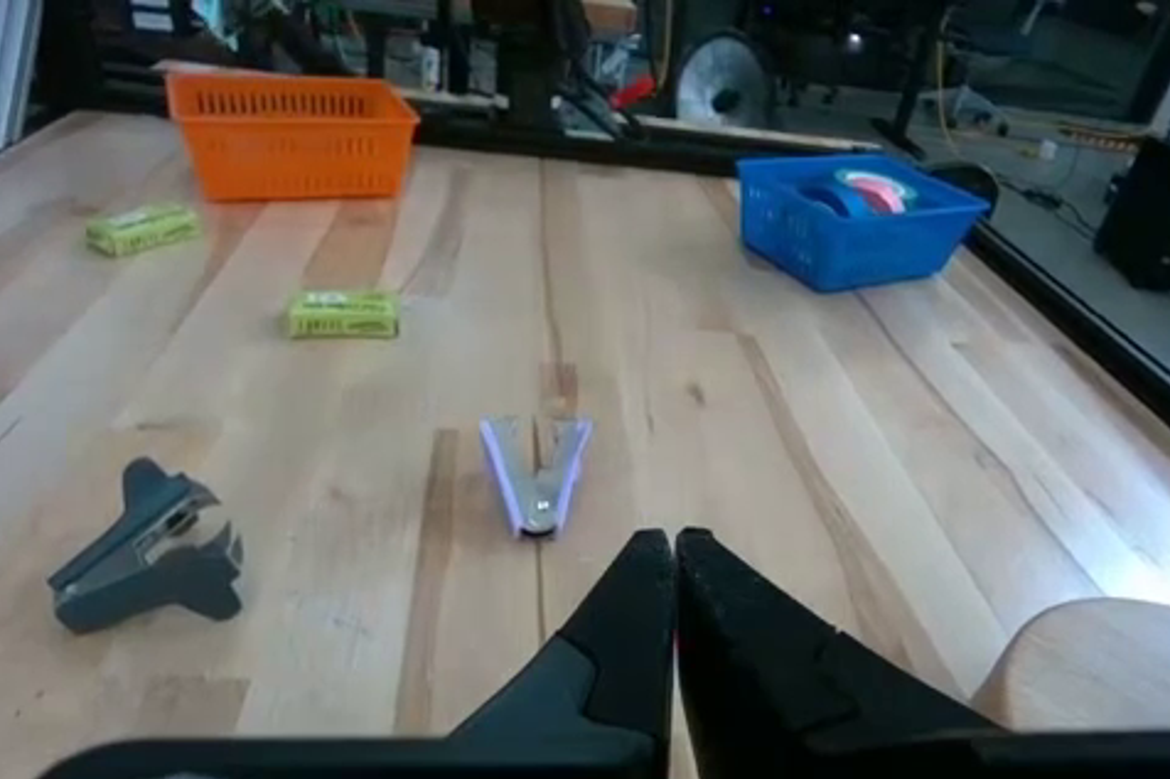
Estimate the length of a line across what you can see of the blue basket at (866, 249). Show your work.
Actual span ~ 15.8 cm
Edge pixels: (740, 228), (976, 216)
Apparent span = sqrt((976 - 740)**2 + (228 - 216)**2) = 236 px
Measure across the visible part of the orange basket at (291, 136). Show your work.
Actual span ~ 13.7 cm
Edge pixels: (185, 135), (409, 144)
Apparent span = sqrt((409 - 185)**2 + (144 - 135)**2) = 224 px
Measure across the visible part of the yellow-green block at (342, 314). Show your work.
Actual span ~ 5.3 cm
Edge pixels: (286, 314), (396, 314)
Apparent span = 396 - 286 = 110 px
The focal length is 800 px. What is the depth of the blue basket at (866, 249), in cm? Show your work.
Depth = focal length * actual span / apparent span = 800 * 15.8 / 236 = 53.6 cm
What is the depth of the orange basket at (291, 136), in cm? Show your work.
Depth = focal length * actual span / apparent span = 800 * 13.7 / 224 = 48.9 cm
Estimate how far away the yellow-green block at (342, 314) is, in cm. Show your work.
Depth = focal length * actual span / apparent span = 800 * 5.3 / 110 = 38.5 cm
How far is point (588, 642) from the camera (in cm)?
7.2
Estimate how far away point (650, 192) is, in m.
0.65
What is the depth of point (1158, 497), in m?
0.39
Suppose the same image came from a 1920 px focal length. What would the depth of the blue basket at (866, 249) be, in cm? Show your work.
Depth = focal length * actual span / apparent span = 1920 * 15.8 / 236 = 128.5 cm
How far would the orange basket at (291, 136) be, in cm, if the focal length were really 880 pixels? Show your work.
Depth = focal length * actual span / apparent span = 880 * 13.7 / 224 = 53.8 cm
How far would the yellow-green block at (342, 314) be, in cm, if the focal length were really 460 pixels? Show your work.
Depth = focal length * actual span / apparent span = 460 * 5.3 / 110 = 22.2 cm
